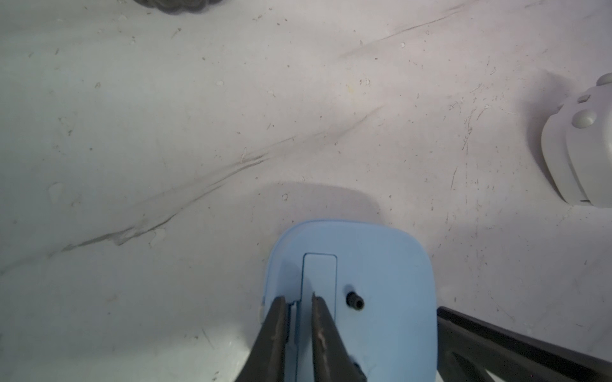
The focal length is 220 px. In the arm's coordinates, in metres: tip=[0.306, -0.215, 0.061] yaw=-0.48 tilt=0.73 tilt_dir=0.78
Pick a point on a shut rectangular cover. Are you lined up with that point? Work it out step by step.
Shut rectangular cover: at (319, 274)
Going straight down, the gripper lands at: (300, 308)
Gap right in the picture ≈ 0.009 m
Gap up in the picture ≈ 0.014 m
Picture right, in the arm's axes = (cos(yaw), sin(yaw)) = (cos(-0.48), sin(-0.48)) = (0.887, -0.462)
Picture up, in the arm's axes = (-sin(yaw), cos(yaw)) = (0.462, 0.887)
Move = gap right × picture right + gap up × picture up = 0.009 × (0.887, -0.462) + 0.014 × (0.462, 0.887) = (0.014, 0.008) m
Target = tip + move = (0.306, -0.215) + (0.014, 0.008) = (0.320, -0.207) m
Length of the move = √(0.014² + 0.008²) = 0.016 m
Lined up (within 0.02 m)? 0.016 < 0.02, so yes
